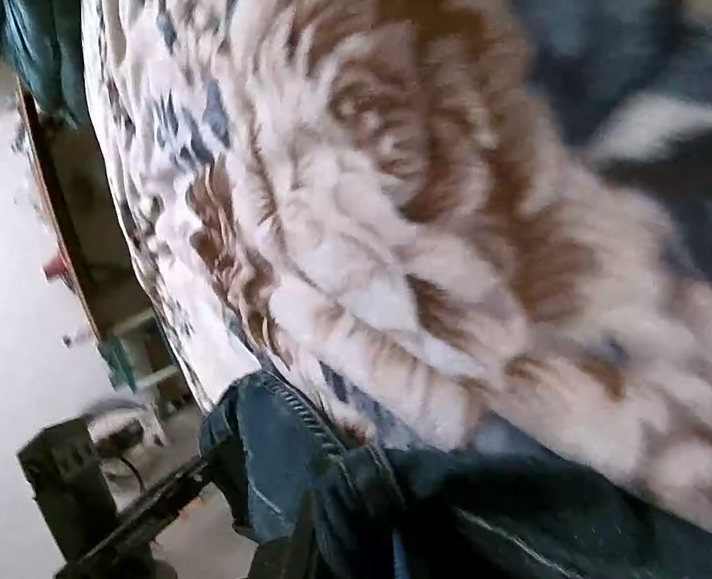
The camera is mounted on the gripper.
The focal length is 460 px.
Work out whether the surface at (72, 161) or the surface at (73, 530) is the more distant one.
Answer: the surface at (72, 161)
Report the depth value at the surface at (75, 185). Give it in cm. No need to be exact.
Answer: 146 centimeters
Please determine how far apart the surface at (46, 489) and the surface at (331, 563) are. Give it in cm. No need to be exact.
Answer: 23 centimeters
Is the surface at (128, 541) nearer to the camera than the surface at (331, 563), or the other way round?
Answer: the surface at (331, 563)
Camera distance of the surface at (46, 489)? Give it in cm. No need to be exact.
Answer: 21 centimeters
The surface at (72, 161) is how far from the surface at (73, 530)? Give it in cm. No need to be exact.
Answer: 163 centimeters
